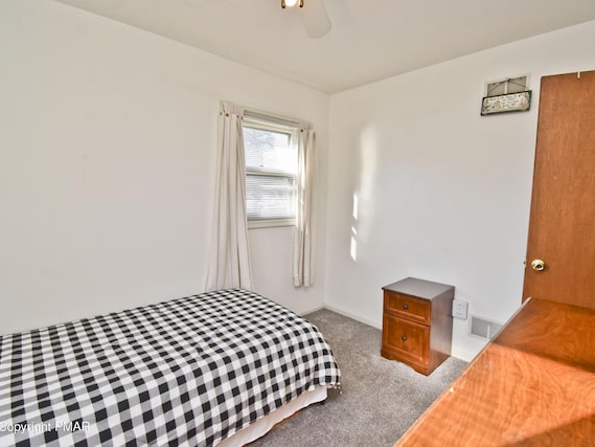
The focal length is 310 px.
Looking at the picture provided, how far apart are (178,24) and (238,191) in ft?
4.03

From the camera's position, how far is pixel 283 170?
3.15m

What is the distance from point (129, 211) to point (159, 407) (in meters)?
1.35

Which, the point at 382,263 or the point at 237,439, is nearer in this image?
the point at 237,439

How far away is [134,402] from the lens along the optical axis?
4.24 feet

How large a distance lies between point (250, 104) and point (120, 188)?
1.30m

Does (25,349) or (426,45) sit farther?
(426,45)

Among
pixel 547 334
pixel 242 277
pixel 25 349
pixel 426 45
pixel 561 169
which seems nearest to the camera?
pixel 547 334

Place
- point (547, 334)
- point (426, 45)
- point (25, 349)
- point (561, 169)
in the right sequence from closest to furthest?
1. point (547, 334)
2. point (25, 349)
3. point (561, 169)
4. point (426, 45)

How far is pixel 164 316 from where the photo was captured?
80.5 inches

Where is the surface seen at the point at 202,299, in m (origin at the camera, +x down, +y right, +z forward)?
(0.57, -0.72, 2.35)

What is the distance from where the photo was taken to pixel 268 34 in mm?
2146

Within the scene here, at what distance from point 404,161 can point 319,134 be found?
986 mm

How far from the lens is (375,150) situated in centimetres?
307

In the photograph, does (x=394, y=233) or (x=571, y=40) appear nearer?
(x=571, y=40)

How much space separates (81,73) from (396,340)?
2.90 meters

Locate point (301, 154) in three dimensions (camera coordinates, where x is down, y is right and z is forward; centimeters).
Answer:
(-69, 4, 315)

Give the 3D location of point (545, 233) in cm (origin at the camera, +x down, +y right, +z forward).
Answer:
(6, 149, 192)

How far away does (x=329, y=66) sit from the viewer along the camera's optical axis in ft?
8.82

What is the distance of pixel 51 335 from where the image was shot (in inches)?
68.8

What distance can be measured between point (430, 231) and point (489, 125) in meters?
0.92

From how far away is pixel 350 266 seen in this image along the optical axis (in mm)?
3373

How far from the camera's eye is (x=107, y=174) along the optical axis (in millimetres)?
2068
